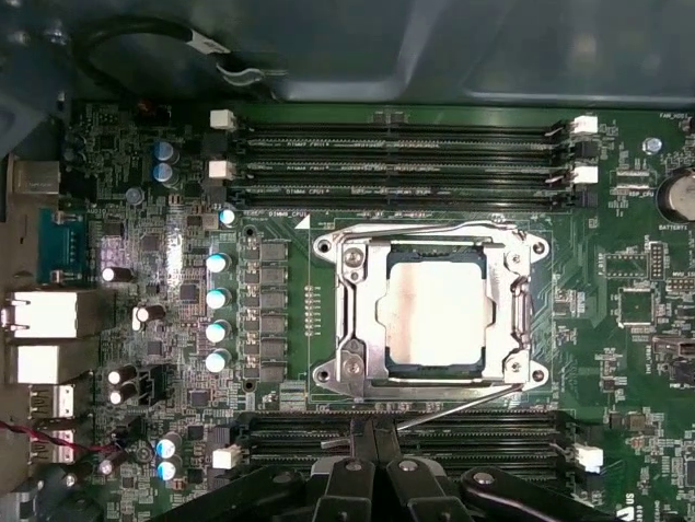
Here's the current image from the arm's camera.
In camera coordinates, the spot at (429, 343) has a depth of 18.3 centimeters.
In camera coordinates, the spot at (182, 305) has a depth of 18.8 centimeters.
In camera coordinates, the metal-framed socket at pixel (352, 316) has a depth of 18.6 centimeters.
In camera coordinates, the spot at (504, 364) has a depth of 18.6 centimeters.
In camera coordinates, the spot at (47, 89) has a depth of 14.0 centimeters.
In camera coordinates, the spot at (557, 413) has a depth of 19.0 centimeters.
